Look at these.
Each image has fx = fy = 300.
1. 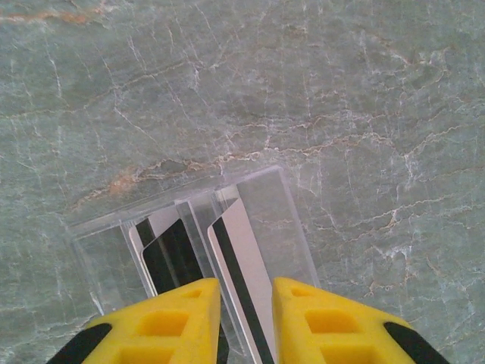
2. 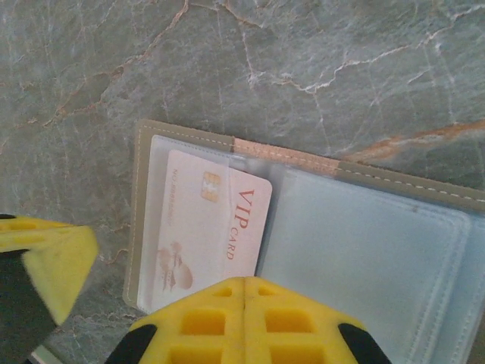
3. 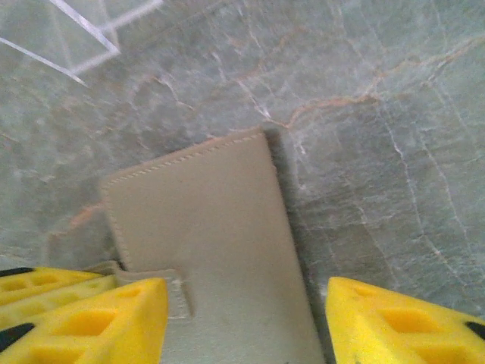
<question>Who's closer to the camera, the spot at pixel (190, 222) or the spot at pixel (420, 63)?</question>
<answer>The spot at pixel (420, 63)</answer>
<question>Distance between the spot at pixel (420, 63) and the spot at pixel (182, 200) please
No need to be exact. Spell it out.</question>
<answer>Nine centimetres</answer>
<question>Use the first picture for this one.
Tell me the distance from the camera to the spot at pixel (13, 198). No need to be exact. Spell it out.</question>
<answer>Sixteen centimetres</answer>
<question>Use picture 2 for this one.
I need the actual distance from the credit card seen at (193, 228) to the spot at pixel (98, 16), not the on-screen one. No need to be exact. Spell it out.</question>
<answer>Fourteen centimetres</answer>
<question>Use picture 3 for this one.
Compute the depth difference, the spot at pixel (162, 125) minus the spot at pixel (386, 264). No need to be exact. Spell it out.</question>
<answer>Three centimetres</answer>
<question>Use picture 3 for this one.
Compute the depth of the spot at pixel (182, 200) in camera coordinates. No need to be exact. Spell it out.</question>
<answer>Eleven centimetres</answer>
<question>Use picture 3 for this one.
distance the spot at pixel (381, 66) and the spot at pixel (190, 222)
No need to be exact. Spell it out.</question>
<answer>Nine centimetres</answer>
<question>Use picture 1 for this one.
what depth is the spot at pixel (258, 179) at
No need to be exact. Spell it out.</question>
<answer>Twenty centimetres</answer>
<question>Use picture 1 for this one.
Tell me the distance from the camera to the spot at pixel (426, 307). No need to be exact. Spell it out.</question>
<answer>Twenty-four centimetres</answer>
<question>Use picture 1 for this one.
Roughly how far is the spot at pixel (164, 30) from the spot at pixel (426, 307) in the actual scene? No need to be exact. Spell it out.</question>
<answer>Twenty-eight centimetres</answer>
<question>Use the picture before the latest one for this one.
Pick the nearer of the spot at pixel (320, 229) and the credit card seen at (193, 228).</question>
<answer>The spot at pixel (320, 229)</answer>
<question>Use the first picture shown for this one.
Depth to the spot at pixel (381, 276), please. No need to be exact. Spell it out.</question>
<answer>Twenty-three centimetres</answer>
